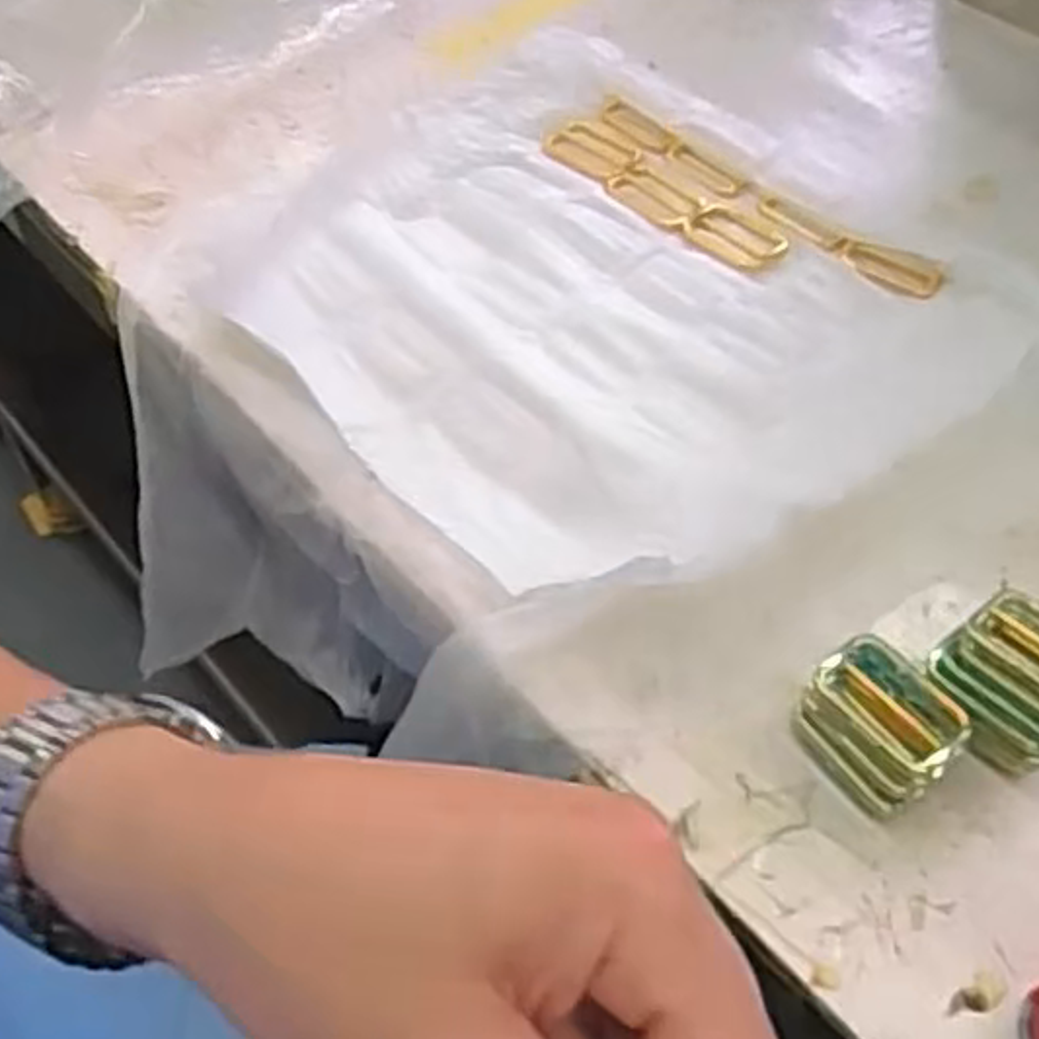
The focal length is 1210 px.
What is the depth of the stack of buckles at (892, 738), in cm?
36.9
